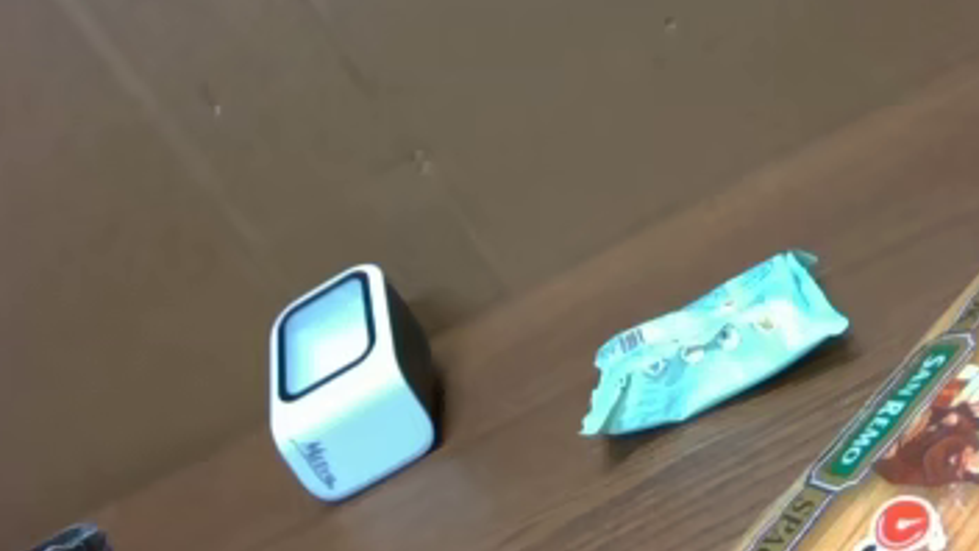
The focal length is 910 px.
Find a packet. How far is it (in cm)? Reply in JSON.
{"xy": [680, 363], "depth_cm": 43.6}
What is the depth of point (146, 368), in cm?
72.9
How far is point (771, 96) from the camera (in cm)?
61.4
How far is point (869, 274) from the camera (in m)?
0.454
